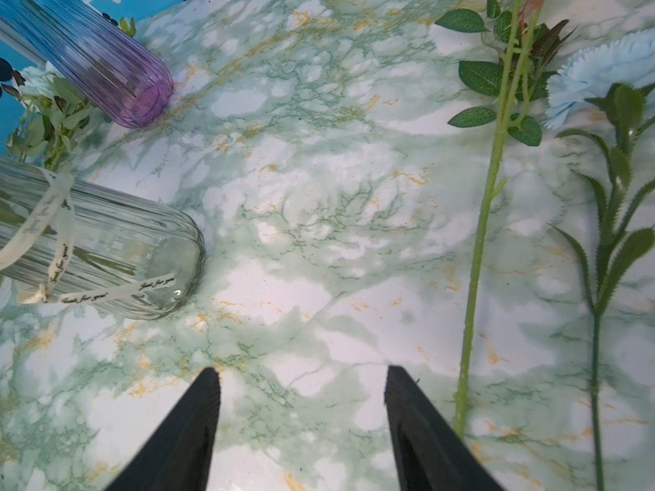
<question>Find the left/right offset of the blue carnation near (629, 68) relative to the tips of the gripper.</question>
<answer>It's 18.1 cm right.</answer>
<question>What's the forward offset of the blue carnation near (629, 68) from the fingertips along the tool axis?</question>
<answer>Looks like 12.1 cm.</answer>
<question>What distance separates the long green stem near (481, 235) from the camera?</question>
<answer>I'd estimate 20.9 cm.</answer>
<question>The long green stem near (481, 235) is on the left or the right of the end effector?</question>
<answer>Right, no doubt.</answer>
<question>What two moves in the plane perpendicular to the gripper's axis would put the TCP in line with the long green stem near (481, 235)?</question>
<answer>Move 12.5 cm right and 2.1 cm down.</answer>
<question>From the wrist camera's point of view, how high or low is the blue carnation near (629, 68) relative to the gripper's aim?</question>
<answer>7.7 cm up relative to the gripper axis.</answer>
